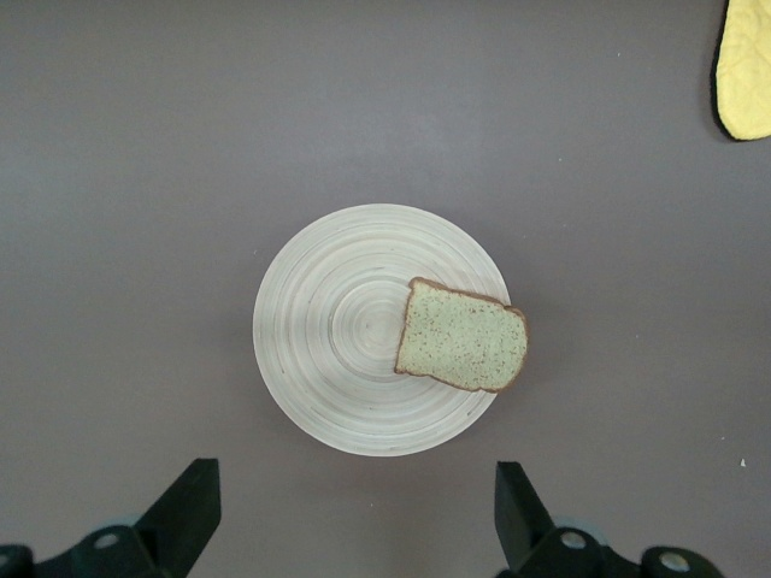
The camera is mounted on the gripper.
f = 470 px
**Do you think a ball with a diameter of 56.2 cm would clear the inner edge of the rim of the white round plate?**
No.

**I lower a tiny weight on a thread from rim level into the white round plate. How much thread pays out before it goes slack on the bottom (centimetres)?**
2.8 cm.

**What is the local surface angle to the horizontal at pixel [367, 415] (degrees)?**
15 degrees.

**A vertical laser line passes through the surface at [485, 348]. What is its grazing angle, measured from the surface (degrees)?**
75 degrees.

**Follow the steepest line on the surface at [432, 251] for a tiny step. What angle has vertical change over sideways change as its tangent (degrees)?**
20 degrees.

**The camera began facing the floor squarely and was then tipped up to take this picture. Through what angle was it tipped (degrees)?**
9 degrees.

